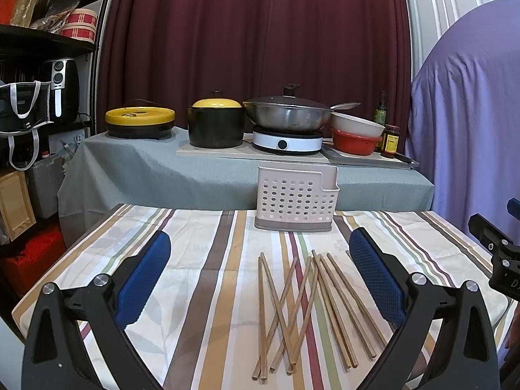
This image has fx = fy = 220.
(1) For my lab report, what is the width of the white perforated utensil holder at pixel 297,195?
a) 57.5 centimeters b) 17.9 centimeters c) 39.0 centimeters d) 26.5 centimeters
Solution: b
(2) Where along the depth axis is the yellow lid at pixel 127,115, counting from the camera?
a) 68.3 centimeters b) 39.5 centimeters
Solution: a
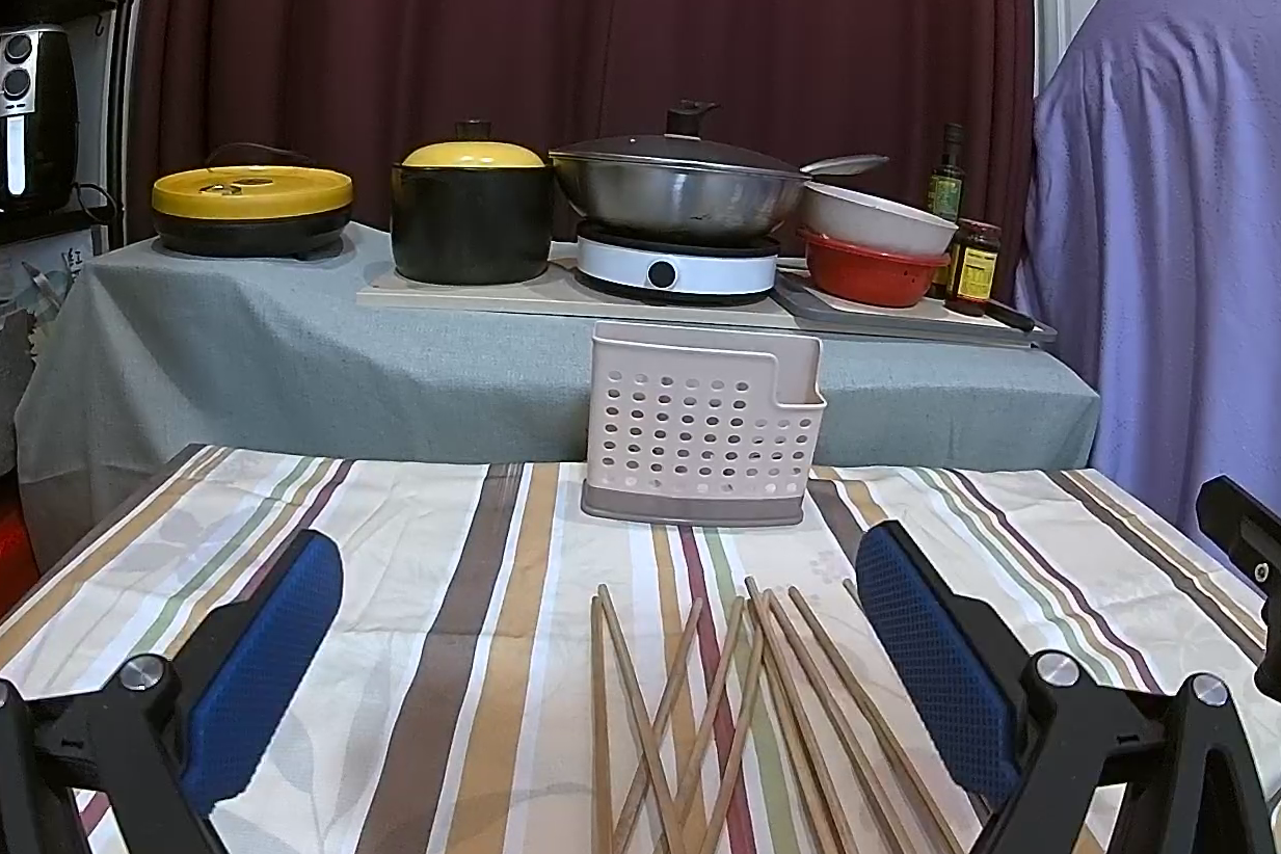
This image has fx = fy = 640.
(3) Where along the depth axis is the thin chopstick at pixel 684,645, counting from the camera?
a) 35.4 centimeters b) 17.1 centimeters
Solution: a
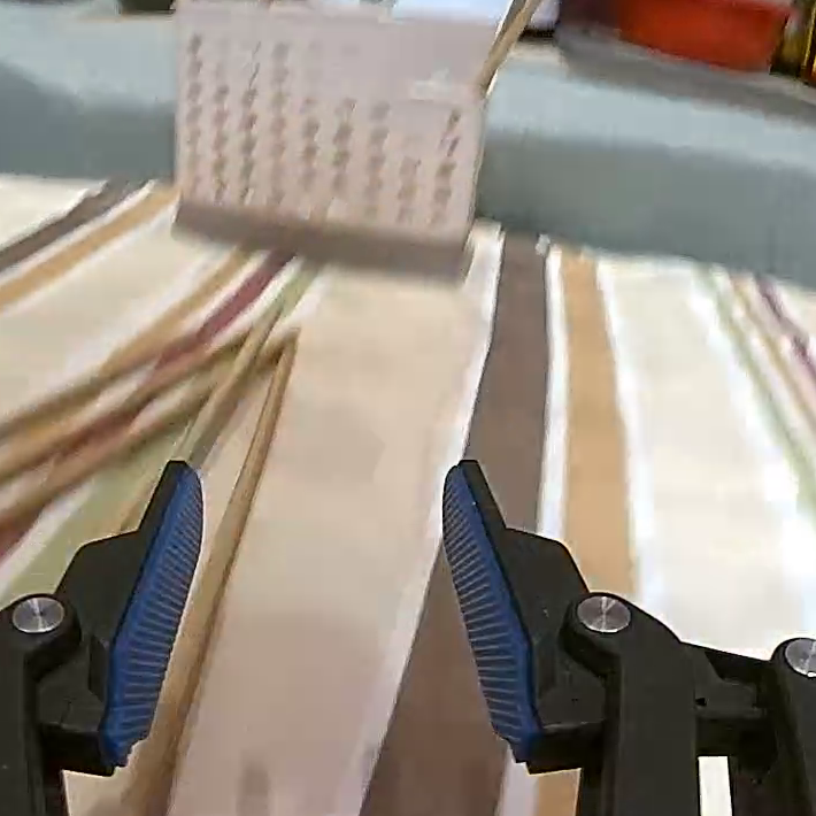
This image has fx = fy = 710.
(4) Where along the depth axis is the white slotted basket at pixel 338,121, counting from the camera?
a) 141.1 centimeters b) 72.9 centimeters c) 19.4 centimeters d) 37.7 centimeters
Solution: d
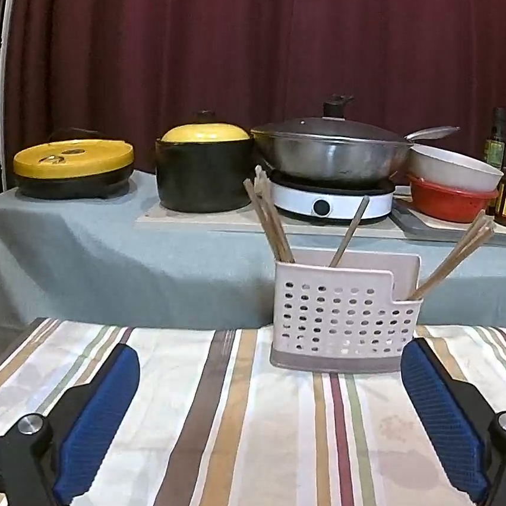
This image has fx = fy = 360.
(5) Where along the depth axis is the black pot at pixel 203,160, counting from the camera?
a) 112.8 centimeters b) 67.3 centimeters
Solution: b
